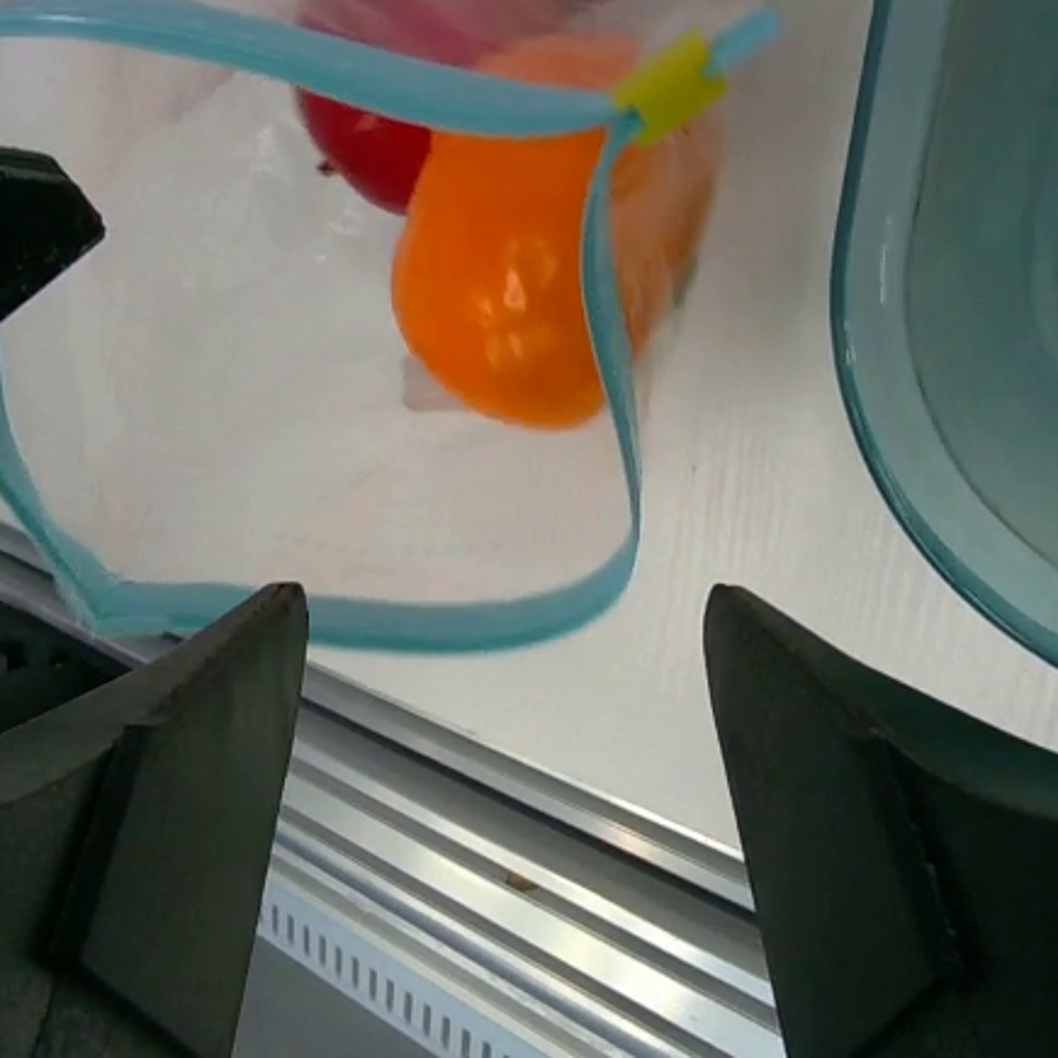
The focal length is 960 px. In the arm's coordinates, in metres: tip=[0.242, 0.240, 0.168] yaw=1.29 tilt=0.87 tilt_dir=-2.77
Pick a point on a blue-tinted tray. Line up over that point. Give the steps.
Blue-tinted tray: pixel (1030, 383)
Spot straight below the gripper: (823, 453)
Gap right in the image ≈ 0.052 m
Gap up in the image ≈ 0.023 m
Image right, in the arm's axes = (cos(yaw), sin(yaw)) = (cos(1.29), sin(1.29)) = (0.277, 0.961)
Image up, in the arm's axes = (-sin(yaw), cos(yaw)) = (-0.961, 0.277)
Move = gap right × image right + gap up × image up = 0.052 × (0.277, 0.961) + 0.023 × (-0.961, 0.277) = (-0.008, 0.056) m
New position = tip + move = (0.242, 0.240) + (-0.008, 0.056) = (0.234, 0.296) m
Length of the move = √((-0.008)² + 0.056²) = 0.057 m
Lined up before the move (within 0.02 m)? 0.057 ≥ 0.02, so no
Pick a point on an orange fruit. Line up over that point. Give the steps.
Orange fruit: pixel (485, 285)
Spot straight below the gripper: (823, 453)
Gap right in the image ≈ -0.043 m
Gap up in the image ≈ 0.048 m
Image right, in the arm's axes = (cos(yaw), sin(yaw)) = (cos(1.29), sin(1.29)) = (0.277, 0.961)
Image up, in the arm's axes = (-sin(yaw), cos(yaw)) = (-0.961, 0.277)
Move = gap right × image right + gap up × image up = -0.043 × (0.277, 0.961) + 0.048 × (-0.961, 0.277) = (-0.058, -0.028) m
New position = tip + move = (0.242, 0.240) + (-0.058, -0.028) = (0.184, 0.212) m
Length of the move = √((-0.058)² + (-0.028)²) = 0.064 m
Lined up before the move (within 0.02 m)? 0.064 ≥ 0.02, so no
